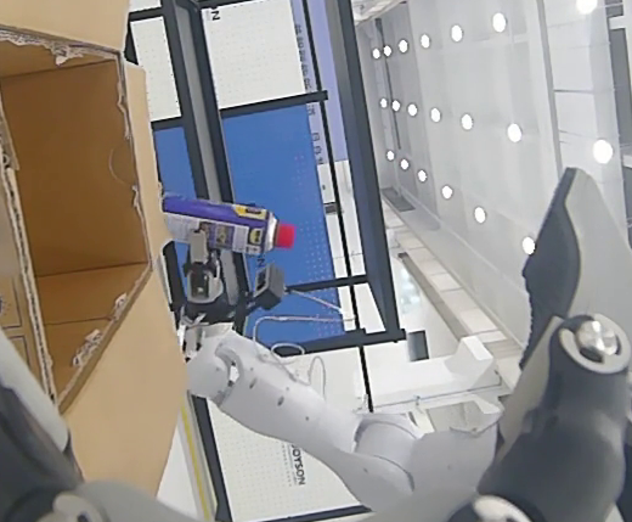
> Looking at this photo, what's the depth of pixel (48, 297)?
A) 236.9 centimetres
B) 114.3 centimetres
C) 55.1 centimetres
C
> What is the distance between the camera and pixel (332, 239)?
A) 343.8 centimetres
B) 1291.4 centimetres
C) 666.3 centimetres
A
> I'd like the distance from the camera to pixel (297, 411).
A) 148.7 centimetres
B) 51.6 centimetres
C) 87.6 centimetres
C
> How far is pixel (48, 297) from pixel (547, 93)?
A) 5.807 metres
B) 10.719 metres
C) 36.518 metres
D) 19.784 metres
A
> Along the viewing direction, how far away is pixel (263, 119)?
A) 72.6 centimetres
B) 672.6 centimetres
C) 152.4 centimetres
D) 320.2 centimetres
D
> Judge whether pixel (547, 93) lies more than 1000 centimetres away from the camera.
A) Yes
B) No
B
